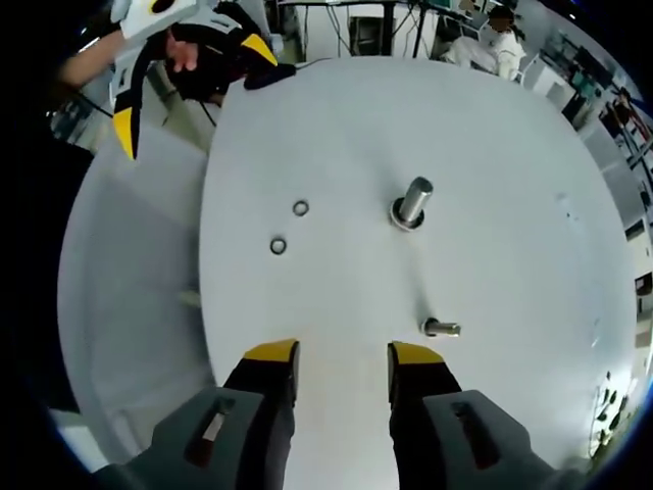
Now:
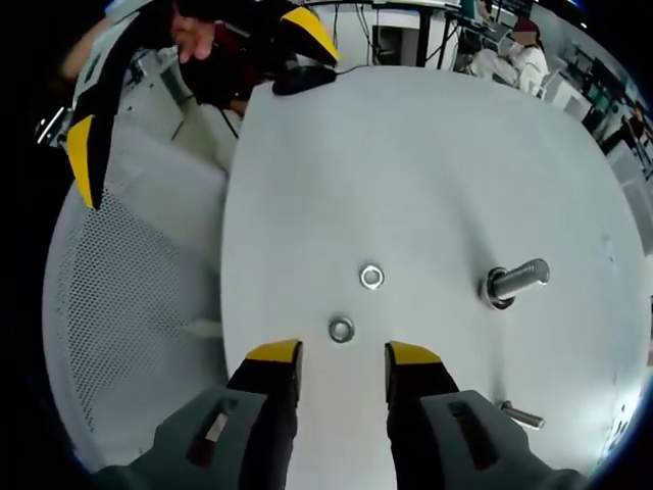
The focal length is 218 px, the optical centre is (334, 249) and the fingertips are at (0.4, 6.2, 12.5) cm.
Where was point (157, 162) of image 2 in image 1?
[156, 145]
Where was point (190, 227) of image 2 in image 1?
[175, 200]
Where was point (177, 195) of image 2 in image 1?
[169, 170]
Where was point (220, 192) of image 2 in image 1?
[201, 168]
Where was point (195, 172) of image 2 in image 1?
[182, 151]
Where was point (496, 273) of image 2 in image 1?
[401, 200]
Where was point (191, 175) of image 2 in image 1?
[180, 154]
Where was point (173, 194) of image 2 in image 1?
[167, 169]
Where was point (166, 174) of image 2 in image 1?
[162, 153]
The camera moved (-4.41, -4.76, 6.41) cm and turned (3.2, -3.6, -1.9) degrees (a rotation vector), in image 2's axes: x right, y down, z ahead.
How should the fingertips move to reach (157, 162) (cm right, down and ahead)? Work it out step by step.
In image 1: (156, 145)
Lens distortion: too large to triangulate
Depth by eye ~ 14.5 cm
Right of the camera ~ -17.0 cm
Down from the camera ~ -8.4 cm
Offset = (right, down, depth) - fingertips = (-17.0, -8.4, 14.5) - (0.4, 6.2, 12.5) = (-17.4, -14.6, 2.0) cm
Between the fingers? no
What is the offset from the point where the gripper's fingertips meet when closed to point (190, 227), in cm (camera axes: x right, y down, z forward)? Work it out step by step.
In image 1: (175, 200)
Lens distortion: too large to triangulate
Depth by eye ~ 18.5 cm
Right of the camera ~ -14.6 cm
Down from the camera ~ -2.3 cm
Offset = (right, down, depth) - fingertips = (-14.6, -2.3, 18.5) - (0.4, 6.2, 12.5) = (-15.0, -8.5, 6.0) cm
Between the fingers? no
